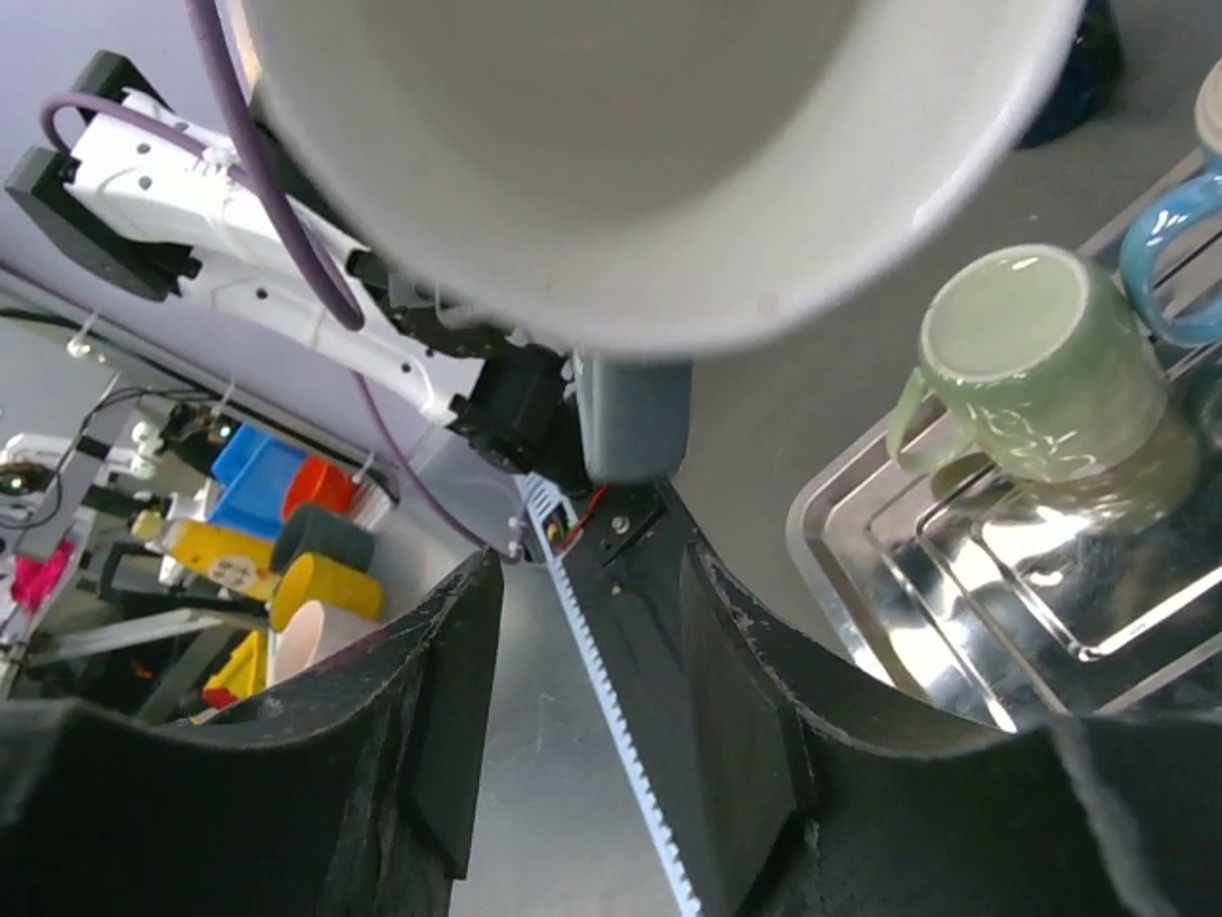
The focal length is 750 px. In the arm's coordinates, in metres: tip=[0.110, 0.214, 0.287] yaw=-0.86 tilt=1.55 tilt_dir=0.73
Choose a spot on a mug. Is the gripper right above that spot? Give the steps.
Mug: pixel (1037, 358)
Going straight down, the gripper lands at: (1050, 815)
Offset right in the image ≈ 0.077 m
Offset up in the image ≈ 0.148 m
Image right, in the arm's axes = (cos(yaw), sin(yaw)) = (cos(-0.86), sin(-0.86)) = (0.652, -0.758)
Image up, in the arm's axes = (-sin(yaw), cos(yaw)) = (0.758, 0.652)
Move = offset right × image right + offset up × image up = 0.077 × (0.652, -0.758) + 0.148 × (0.758, 0.652) = (0.162, 0.038) m
New position = tip + move = (0.110, 0.214) + (0.162, 0.038) = (0.272, 0.252) m
Length of the move = √(0.162² + 0.038²) = 0.166 m
Lined up (within 0.02 m)? 0.166 ≥ 0.02, so no
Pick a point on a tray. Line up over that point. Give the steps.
Tray: pixel (1007, 602)
Going straight down, the gripper lands at: (1050, 815)
Offset right in the image ≈ 0.013 m (measured in the arm's xy plane; from this camera angle, the point appears left of the landing spot)
Offset up in the image ≈ 0.095 m
Image right, in the arm's axes = (cos(yaw), sin(yaw)) = (cos(-0.86), sin(-0.86)) = (0.652, -0.758)
Image up, in the arm's axes = (-sin(yaw), cos(yaw)) = (0.758, 0.652)
Move = offset right × image right + offset up × image up = 0.013 × (0.652, -0.758) + 0.095 × (0.758, 0.652) = (0.080, 0.052) m
New position = tip + move = (0.110, 0.214) + (0.080, 0.052) = (0.190, 0.266) m
Length of the move = √(0.080² + 0.052²) = 0.095 m
Lined up already (within 0.02 m)? 0.095 ≥ 0.02, so no
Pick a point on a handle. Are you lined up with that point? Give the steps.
Handle: pixel (1194, 201)
Going straight down, the gripper lands at: (1050, 815)
Offset right in the image ≈ 0.147 m
Offset up in the image ≈ 0.176 m
Image right, in the arm's axes = (cos(yaw), sin(yaw)) = (cos(-0.86), sin(-0.86)) = (0.652, -0.758)
Image up, in the arm's axes = (-sin(yaw), cos(yaw)) = (0.758, 0.652)
Move = offset right × image right + offset up × image up = 0.147 × (0.652, -0.758) + 0.176 × (0.758, 0.652) = (0.229, 0.003) m
New position = tip + move = (0.110, 0.214) + (0.229, 0.003) = (0.339, 0.217) m
Length of the move = √(0.229² + 0.003²) = 0.229 m
Lined up (within 0.02 m)? 0.229 ≥ 0.02, so no
